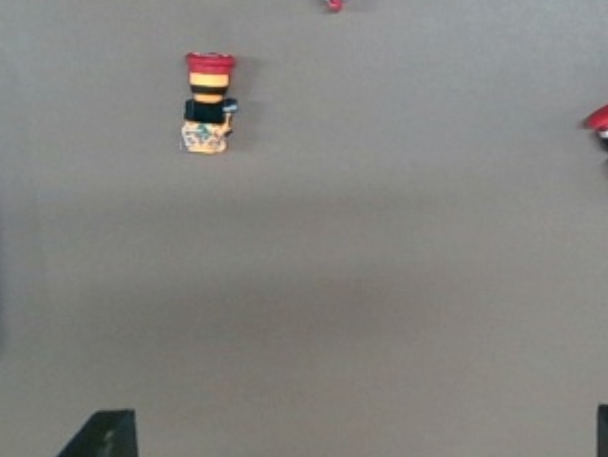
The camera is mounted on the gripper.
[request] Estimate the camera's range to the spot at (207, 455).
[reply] Maybe 71.0 cm.
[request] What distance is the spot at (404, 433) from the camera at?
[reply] Somewhere near 67.7 cm.
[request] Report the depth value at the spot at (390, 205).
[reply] Roughly 64.0 cm from the viewpoint.
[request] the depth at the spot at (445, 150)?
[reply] About 62.4 cm.
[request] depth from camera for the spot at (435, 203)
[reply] About 63.4 cm from the camera.
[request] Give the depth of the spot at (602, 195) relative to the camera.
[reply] The camera is 60.9 cm from the spot at (602, 195).
